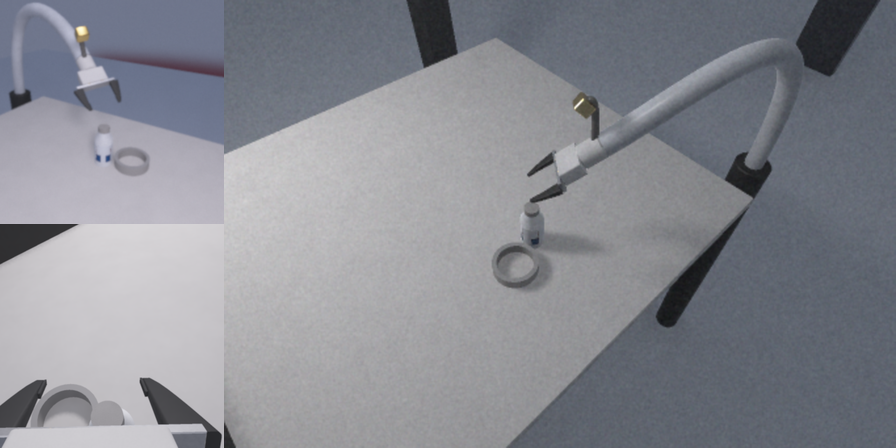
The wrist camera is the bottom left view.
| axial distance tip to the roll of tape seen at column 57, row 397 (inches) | 5.8 |
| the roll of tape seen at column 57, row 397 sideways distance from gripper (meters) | 0.056 left |
